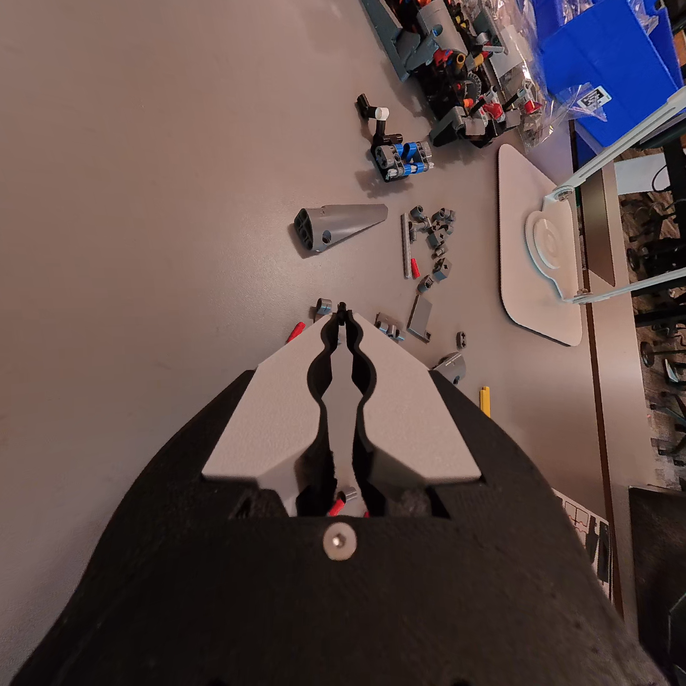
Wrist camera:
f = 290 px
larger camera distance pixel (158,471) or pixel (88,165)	Pixel (88,165).
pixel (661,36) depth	0.480 m.
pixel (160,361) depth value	0.141 m.
